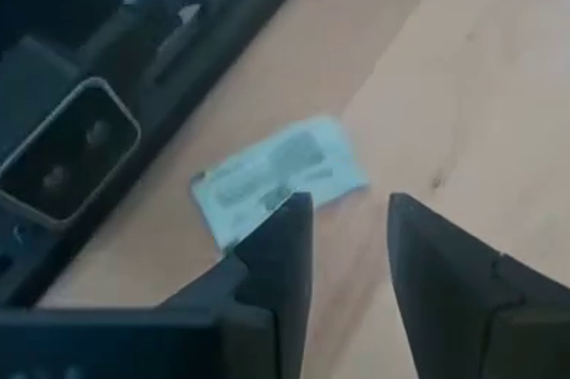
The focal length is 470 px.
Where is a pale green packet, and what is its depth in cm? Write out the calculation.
Pixel: (301, 161)
Edges: (202, 212), (350, 145)
Apparent size = sqrt((350 - 202)^2 + (212 - 145)^2) = 162 px
Physical size: about 5.9 cm
Distance = focal length * physical size / apparent size = 470 * 5.9 / 162 = 17.1 cm
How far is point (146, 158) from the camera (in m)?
0.169
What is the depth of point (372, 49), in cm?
19.4
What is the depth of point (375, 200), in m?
0.170
